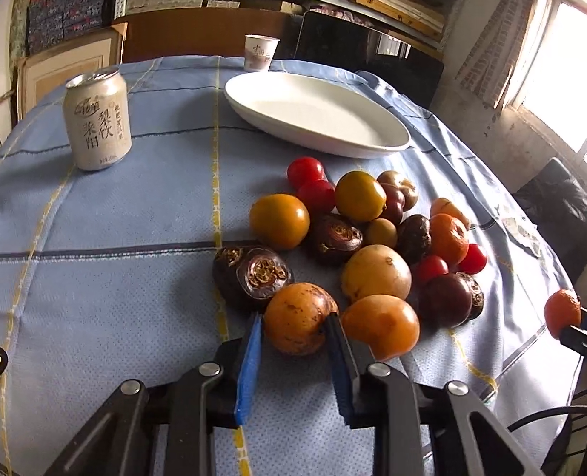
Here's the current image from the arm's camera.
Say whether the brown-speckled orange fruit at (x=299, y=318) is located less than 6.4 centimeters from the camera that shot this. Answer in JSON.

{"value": false}

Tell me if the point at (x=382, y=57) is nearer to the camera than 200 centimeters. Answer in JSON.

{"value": true}

